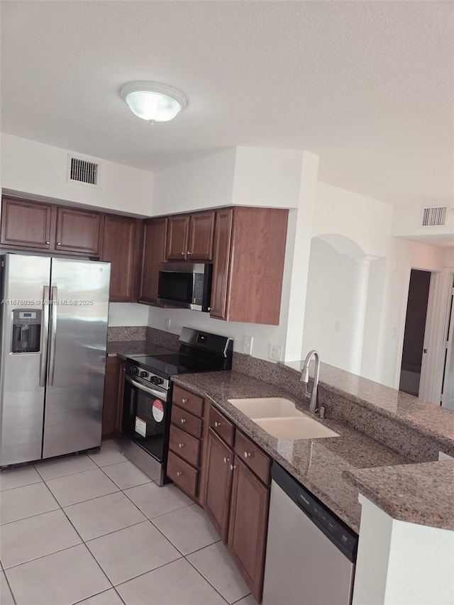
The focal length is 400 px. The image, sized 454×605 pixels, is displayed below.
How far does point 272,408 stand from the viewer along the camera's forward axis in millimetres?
2668

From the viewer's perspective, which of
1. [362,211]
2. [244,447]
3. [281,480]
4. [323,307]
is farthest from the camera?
[323,307]

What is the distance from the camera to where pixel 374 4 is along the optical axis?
133 centimetres

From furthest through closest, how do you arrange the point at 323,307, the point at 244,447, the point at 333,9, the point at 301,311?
the point at 323,307 → the point at 301,311 → the point at 244,447 → the point at 333,9

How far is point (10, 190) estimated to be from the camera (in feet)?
10.1

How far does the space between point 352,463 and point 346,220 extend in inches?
107

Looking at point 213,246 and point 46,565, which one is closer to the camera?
point 46,565

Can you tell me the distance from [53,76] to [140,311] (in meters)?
2.76

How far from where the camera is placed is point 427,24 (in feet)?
4.63

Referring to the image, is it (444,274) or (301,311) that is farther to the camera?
(444,274)

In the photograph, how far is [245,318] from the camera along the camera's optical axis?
2.97 meters

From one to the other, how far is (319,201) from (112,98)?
2073mm

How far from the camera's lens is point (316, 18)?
4.66ft

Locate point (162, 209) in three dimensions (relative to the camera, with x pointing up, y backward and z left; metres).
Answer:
(0.84, -3.65, 0.58)

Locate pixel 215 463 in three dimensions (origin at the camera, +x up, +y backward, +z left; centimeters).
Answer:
(-100, -250, 7)

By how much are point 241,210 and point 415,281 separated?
15.9 ft

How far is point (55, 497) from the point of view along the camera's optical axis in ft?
9.31

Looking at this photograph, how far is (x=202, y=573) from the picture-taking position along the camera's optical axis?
221cm

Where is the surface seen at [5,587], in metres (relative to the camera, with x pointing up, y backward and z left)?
(-1.43, -2.02, 1.11)

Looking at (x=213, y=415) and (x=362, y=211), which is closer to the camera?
(x=213, y=415)

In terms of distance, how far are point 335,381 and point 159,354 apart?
1772 millimetres

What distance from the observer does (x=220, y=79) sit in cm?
190

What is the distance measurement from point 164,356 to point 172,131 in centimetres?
192
